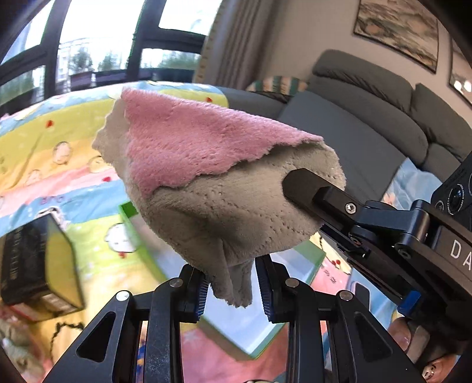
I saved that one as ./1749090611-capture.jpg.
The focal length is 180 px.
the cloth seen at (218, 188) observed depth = 7.3 cm
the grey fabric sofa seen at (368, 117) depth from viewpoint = 54.5 cm
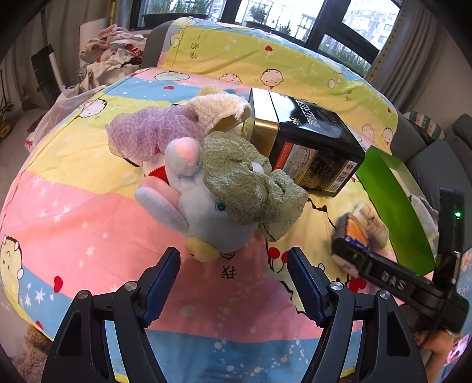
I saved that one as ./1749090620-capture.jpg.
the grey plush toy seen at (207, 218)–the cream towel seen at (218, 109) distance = 8.7 cm
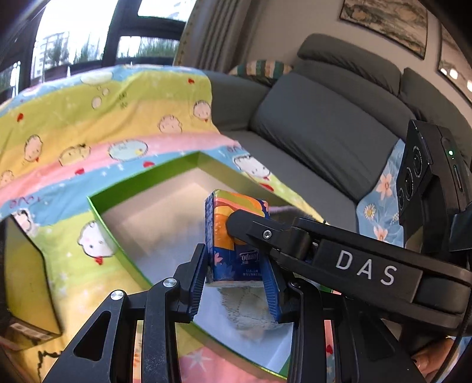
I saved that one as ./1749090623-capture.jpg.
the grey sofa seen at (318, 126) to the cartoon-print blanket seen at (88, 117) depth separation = 24.2 cm
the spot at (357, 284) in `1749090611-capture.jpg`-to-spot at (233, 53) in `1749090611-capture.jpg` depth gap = 53.8 cm
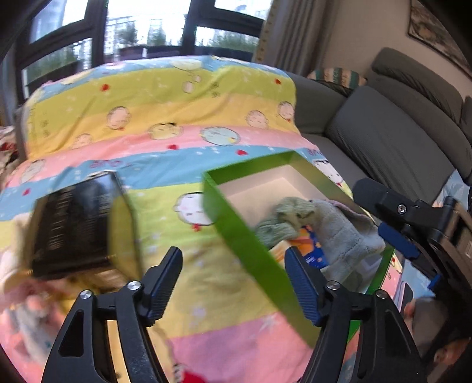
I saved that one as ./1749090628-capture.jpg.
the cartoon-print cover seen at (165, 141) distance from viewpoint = 39.2 cm
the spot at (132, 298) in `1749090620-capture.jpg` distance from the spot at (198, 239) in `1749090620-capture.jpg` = 6.7 cm
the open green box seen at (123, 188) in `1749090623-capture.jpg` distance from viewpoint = 19.6 cm
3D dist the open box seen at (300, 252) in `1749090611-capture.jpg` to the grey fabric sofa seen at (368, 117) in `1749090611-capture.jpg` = 68.1 cm
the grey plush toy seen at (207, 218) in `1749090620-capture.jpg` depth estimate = 12.5 cm
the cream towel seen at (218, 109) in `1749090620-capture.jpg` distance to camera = 13.4 cm
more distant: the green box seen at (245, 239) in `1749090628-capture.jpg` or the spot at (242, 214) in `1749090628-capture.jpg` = The spot at (242, 214) in `1749090628-capture.jpg`
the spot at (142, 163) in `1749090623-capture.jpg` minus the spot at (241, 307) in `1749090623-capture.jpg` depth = 15.8 cm
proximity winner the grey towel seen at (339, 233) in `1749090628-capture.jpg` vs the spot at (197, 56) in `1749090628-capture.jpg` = The grey towel seen at (339, 233) in `1749090628-capture.jpg`
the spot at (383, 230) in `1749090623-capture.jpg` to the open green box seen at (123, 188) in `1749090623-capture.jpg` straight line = 71.0 cm
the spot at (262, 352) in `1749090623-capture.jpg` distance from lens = 14.5 cm
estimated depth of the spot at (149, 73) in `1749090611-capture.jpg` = 88.0 cm
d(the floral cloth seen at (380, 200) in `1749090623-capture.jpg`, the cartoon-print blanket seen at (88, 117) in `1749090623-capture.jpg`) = 90.5 cm
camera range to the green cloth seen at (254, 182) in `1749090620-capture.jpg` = 9.8 cm
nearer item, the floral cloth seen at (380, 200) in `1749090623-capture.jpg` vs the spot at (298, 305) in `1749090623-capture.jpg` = The spot at (298, 305) in `1749090623-capture.jpg`
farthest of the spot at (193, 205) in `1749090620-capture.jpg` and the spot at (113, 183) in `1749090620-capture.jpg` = The spot at (113, 183) in `1749090620-capture.jpg`
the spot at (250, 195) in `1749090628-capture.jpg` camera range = 31.8 cm
